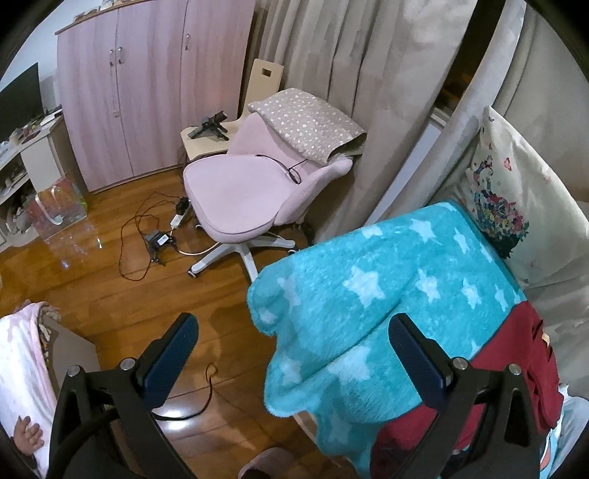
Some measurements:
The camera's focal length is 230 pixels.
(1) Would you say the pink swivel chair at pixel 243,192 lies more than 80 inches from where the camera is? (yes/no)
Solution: No
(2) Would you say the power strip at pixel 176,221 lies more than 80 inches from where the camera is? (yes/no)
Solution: No
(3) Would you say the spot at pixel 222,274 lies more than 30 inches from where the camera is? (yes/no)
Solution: Yes
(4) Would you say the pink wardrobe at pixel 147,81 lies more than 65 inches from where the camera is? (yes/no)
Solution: No
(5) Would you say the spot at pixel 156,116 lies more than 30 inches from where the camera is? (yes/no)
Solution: Yes
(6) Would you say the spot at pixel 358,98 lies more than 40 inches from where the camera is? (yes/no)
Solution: No
